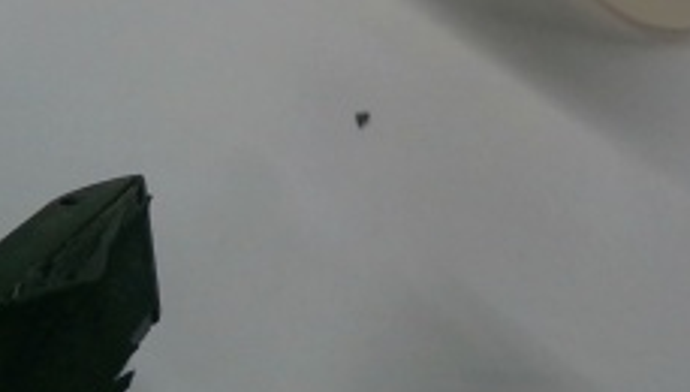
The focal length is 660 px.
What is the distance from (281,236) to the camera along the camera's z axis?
0.515 feet

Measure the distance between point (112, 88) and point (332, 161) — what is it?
0.063m

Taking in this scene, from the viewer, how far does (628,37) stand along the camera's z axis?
18.2 cm

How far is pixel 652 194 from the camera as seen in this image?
16.0 cm

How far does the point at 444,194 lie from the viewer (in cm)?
16.1

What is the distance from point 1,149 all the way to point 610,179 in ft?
0.503

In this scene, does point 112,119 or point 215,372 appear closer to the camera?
point 215,372

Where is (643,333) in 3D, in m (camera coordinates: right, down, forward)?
(0.068, 0.031, 0.145)

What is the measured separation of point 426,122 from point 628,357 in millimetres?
74

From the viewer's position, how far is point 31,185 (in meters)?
0.165

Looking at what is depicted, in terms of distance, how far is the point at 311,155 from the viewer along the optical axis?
167 millimetres

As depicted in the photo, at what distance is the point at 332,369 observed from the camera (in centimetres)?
14.3

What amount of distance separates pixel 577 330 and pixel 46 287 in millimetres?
114

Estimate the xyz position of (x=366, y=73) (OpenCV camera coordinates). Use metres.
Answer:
(0.006, -0.033, 0.178)

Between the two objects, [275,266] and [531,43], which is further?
[531,43]

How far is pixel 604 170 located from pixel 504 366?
0.189 feet

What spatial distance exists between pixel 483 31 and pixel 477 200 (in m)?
0.054

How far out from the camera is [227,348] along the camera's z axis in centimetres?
14.6

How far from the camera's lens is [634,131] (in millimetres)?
168

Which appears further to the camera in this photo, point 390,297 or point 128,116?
point 128,116

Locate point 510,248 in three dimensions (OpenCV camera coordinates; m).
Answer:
(0.040, 0.013, 0.154)
